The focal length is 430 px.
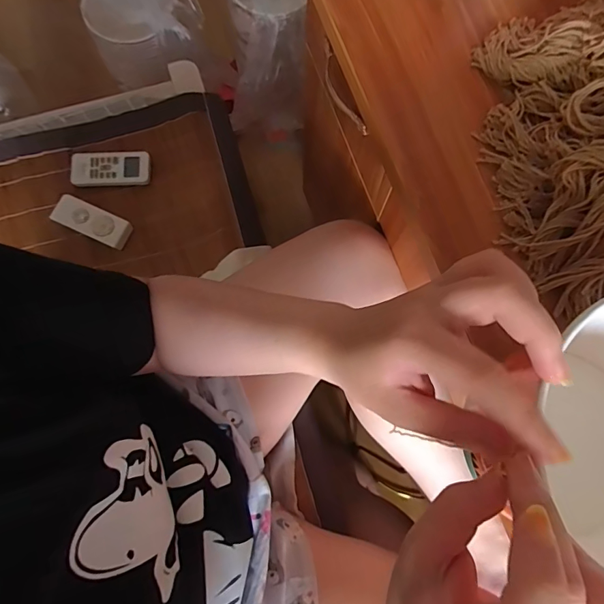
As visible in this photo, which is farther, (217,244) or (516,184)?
(217,244)

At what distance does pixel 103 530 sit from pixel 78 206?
0.547 m

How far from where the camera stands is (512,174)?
0.362 m

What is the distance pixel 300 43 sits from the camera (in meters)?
0.830

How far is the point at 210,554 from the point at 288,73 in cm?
86.0

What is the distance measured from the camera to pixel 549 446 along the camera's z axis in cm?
17.7

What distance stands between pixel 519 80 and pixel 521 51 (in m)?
0.026

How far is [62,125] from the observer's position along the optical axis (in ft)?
2.412

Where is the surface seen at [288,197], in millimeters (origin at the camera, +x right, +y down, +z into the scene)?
(-36, -266, 1089)

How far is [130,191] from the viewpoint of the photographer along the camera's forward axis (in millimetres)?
707

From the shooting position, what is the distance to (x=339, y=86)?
0.530 m

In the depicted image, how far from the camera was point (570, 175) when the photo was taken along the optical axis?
0.316m

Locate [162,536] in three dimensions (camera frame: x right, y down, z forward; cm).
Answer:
(-10.8, 18.1, 33.2)

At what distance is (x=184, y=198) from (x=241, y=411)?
371 mm

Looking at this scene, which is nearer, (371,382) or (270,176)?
(371,382)

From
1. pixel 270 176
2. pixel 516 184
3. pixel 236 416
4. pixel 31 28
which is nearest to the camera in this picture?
pixel 516 184

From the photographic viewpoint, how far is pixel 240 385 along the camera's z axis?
51.4cm

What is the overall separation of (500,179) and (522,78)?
0.327ft

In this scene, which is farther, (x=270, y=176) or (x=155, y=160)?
(x=270, y=176)

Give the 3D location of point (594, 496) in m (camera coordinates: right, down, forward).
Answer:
(0.217, 0.144, 0.318)

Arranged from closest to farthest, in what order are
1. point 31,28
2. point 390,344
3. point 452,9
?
point 390,344, point 452,9, point 31,28

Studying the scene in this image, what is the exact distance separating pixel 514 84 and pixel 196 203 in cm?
48.0

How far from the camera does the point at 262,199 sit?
113.0cm
